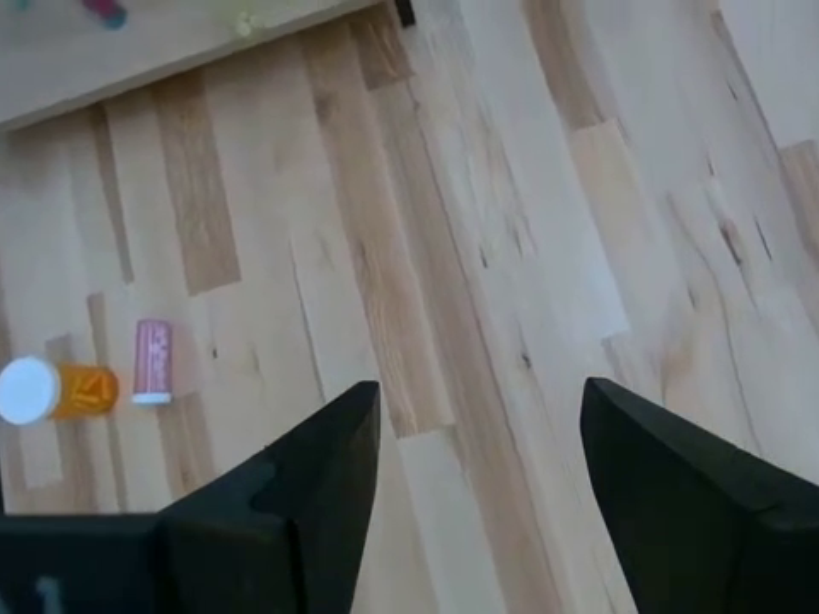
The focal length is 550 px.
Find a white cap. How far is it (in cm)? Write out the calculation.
Location: (26, 386)
Edge pixels: (27, 357), (27, 423)
Apparent size = 423 - 357 = 66 px
True size ≈ 4.4 cm
Distance from the camera = focal length × true size / apparent size = 550 × 4.4 / 66 = 36.7 cm
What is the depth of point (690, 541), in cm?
6.7
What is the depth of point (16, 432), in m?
0.436
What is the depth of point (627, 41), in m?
0.402
